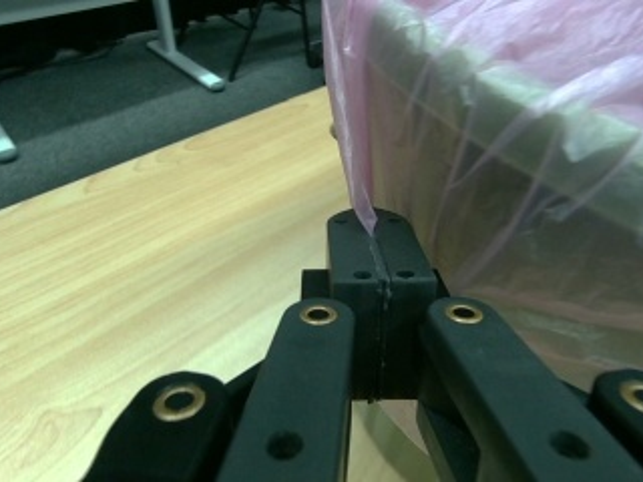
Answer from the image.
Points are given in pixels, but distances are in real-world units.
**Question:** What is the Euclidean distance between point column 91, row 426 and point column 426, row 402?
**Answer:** 19.5 centimeters

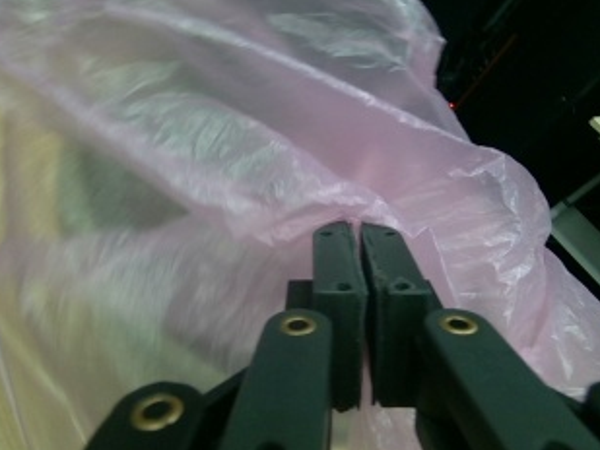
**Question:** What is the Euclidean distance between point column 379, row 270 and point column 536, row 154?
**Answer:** 170.2 centimeters

